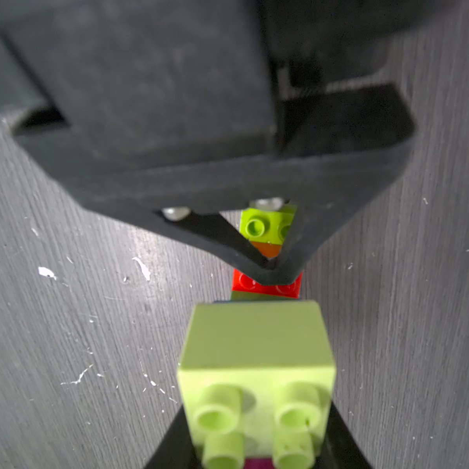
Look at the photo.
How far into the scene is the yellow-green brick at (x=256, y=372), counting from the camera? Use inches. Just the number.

2.1

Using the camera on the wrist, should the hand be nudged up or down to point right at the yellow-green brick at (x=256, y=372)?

up

